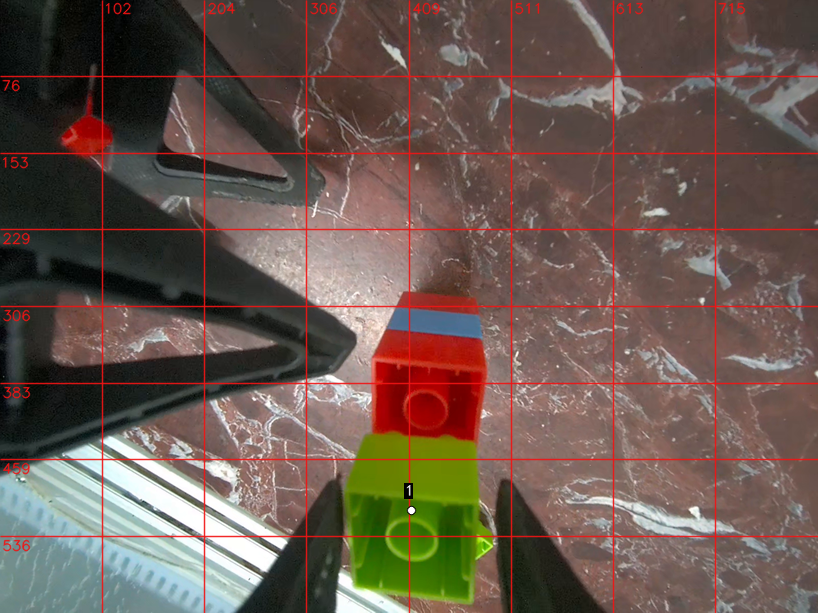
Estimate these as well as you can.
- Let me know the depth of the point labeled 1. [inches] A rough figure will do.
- roughly 3 inches
